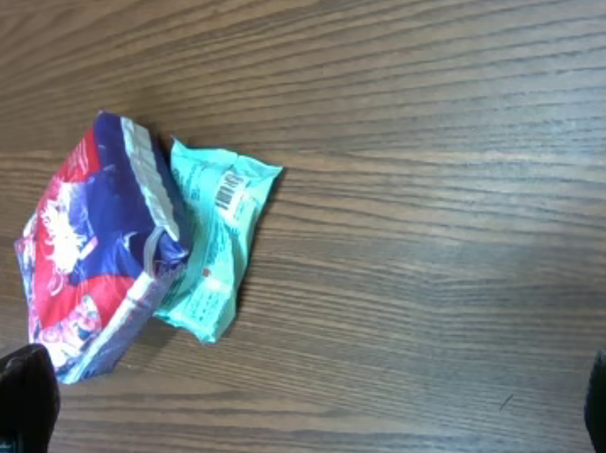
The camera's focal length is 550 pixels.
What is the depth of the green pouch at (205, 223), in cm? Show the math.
Actual span ≈ 12.2 cm
Edge pixels: (173, 325), (229, 151)
Span in the image = √((229 − 173)² + (325 − 151)²) = 183 px
Distance from the camera = focal length × actual span ÷ span in the image = 550 × 12.2 ÷ 183 = 36.7 cm
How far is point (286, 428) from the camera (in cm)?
36.0
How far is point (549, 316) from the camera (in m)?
0.301
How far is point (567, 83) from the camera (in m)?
0.302
